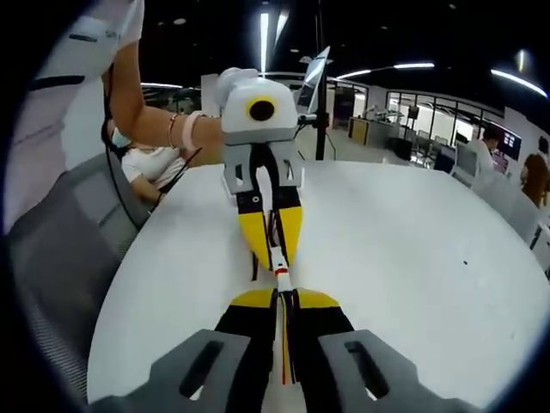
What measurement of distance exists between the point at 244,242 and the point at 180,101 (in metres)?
6.506

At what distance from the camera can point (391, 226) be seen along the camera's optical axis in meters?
0.291

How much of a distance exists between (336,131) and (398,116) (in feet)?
6.751

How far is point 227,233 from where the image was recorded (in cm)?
27.6

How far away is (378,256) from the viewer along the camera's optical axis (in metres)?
0.233

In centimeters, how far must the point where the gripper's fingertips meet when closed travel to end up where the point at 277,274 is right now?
1.6

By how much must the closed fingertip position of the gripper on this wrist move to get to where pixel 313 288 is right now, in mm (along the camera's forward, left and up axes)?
(66, -27, -37)

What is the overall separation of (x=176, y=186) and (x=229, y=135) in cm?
34.1

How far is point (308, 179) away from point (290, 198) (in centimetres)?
30.8

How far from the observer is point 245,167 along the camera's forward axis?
0.177 metres

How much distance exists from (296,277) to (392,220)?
230 millimetres

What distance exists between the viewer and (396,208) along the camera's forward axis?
34.4 cm

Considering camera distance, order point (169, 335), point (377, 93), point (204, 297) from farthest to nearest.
point (377, 93), point (204, 297), point (169, 335)

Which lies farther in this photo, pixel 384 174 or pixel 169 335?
pixel 384 174

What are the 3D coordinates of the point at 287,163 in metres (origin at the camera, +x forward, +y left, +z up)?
(0.182, -0.007, 0.047)

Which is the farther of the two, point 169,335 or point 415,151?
point 415,151

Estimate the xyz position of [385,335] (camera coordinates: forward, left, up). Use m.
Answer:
(0.134, -0.111, -0.134)

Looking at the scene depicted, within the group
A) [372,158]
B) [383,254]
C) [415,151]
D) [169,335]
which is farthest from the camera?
[415,151]

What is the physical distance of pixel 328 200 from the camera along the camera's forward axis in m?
0.364

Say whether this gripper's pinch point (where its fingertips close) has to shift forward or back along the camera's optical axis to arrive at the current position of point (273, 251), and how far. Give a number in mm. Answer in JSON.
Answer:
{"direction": "forward", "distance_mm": 21}

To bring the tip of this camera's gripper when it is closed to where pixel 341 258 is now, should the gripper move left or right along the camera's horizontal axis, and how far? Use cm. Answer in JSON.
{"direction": "right", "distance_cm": 7.3}

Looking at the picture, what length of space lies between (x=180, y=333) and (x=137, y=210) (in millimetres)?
264

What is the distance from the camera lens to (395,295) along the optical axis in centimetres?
17.4

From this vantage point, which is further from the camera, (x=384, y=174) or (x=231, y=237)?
(x=384, y=174)

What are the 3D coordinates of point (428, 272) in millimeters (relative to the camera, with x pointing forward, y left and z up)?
(195, -224, -96)

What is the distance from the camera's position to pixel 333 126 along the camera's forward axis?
17.336ft

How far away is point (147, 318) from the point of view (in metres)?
0.138
